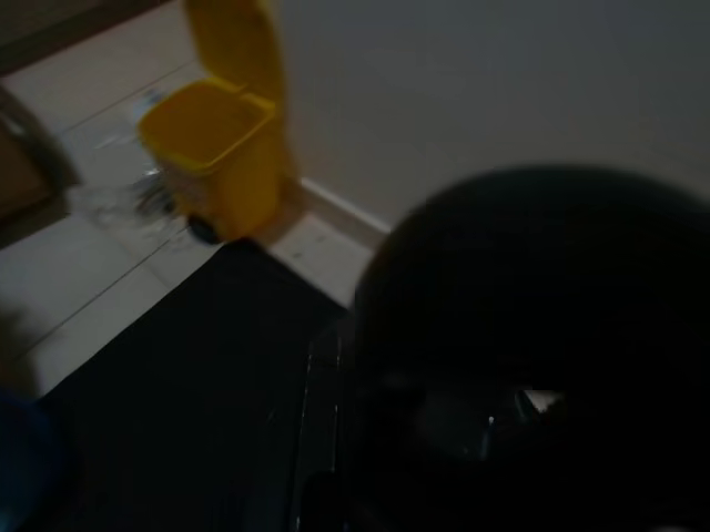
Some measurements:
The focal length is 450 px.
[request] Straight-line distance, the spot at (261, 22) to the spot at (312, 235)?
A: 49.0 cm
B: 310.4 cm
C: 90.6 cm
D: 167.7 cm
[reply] A
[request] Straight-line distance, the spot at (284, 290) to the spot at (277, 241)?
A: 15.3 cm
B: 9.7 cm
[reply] A
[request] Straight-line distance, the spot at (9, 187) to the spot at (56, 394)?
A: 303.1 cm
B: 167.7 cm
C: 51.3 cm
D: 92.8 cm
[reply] C
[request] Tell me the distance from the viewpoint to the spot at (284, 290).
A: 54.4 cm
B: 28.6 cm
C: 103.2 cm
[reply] C
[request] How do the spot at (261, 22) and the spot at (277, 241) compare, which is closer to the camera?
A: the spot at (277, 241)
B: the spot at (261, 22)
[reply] B
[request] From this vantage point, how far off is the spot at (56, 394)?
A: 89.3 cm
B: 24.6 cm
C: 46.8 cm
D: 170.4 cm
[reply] A
